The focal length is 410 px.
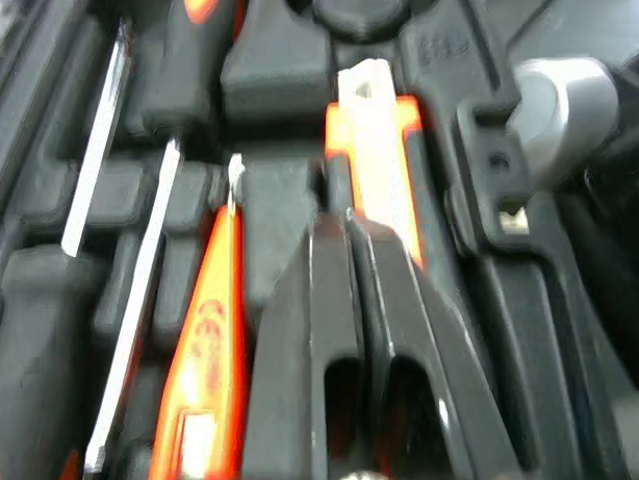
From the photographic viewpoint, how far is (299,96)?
0.123 m

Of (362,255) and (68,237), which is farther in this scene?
(68,237)

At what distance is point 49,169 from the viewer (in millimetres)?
118

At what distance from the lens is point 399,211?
0.098 metres

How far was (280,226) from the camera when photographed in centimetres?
10.0

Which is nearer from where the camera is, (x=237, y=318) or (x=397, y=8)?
(x=237, y=318)

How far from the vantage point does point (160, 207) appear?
0.354 feet

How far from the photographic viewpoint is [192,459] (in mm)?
71

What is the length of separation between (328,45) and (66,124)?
0.085m

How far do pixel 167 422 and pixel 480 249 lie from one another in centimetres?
7.4

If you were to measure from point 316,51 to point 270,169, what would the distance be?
0.044 meters

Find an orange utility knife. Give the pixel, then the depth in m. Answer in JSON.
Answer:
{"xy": [375, 168], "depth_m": 0.105}

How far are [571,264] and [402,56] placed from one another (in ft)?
0.255

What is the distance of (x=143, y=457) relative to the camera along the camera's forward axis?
0.274 ft

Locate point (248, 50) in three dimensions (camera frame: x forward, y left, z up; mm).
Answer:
(129, 23, 60)

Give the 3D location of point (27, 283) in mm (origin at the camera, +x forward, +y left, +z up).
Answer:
(99, 71, -11)

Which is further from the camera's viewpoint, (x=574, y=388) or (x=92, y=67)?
(x=92, y=67)

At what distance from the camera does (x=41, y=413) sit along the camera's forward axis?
8.1 cm
